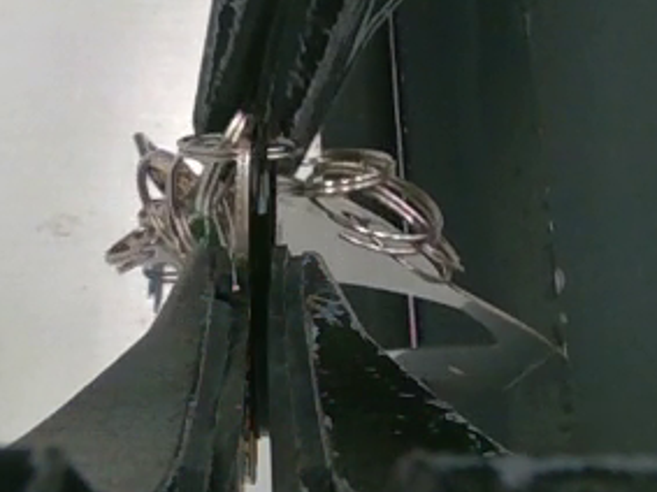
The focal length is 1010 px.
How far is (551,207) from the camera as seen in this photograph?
17.71 inches

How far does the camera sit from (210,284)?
0.122 meters

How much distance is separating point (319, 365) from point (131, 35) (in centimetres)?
37.6

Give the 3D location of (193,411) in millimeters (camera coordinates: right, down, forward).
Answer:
(-12, 14, 87)

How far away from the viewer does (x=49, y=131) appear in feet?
1.431

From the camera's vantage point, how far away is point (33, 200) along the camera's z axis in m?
0.430

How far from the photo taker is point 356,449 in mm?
78

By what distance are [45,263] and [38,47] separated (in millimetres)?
98

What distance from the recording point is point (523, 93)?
1.502ft

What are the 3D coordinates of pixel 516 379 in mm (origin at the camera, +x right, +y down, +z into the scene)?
(78, 55, 436)

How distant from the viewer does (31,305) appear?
422 millimetres

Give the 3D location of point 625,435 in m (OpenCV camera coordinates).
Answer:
(0.123, 0.078, 0.436)

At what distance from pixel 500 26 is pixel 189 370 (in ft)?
1.294

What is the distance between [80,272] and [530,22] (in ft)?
0.763

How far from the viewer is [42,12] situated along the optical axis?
446 mm

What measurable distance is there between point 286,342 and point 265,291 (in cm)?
2.0

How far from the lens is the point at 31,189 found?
1.413 ft
